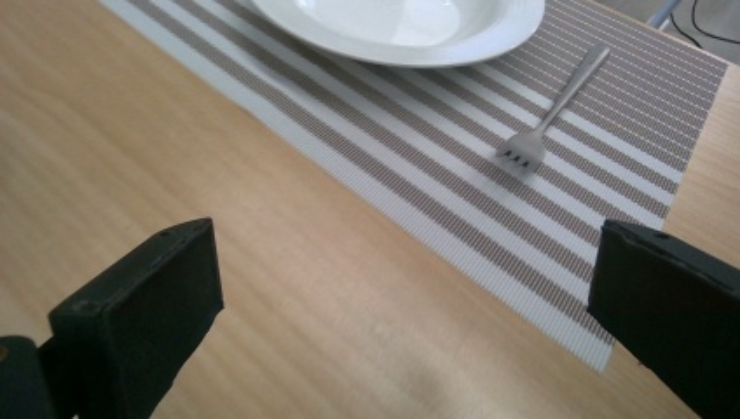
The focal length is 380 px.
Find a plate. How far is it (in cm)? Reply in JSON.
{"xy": [391, 32], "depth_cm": 27.5}
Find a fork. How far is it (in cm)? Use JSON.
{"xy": [522, 149], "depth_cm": 21.7}
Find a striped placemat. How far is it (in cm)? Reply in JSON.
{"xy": [398, 128], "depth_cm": 23.0}
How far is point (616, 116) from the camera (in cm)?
25.7
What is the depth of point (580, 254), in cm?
19.6
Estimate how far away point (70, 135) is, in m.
0.205
